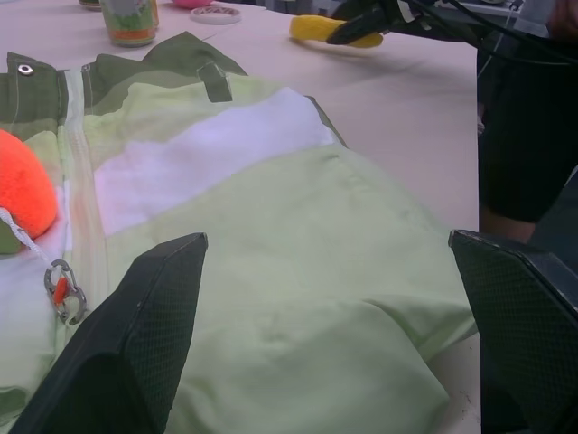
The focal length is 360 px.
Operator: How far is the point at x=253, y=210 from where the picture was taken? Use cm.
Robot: The point at x=253, y=210 sits about 20.3 centimetres away.
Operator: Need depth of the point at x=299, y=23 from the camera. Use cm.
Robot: Around 49.5 centimetres.
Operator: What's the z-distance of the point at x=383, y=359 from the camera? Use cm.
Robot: About 11.3 centimetres.
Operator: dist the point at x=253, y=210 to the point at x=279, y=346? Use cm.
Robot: Approximately 10.4 centimetres.
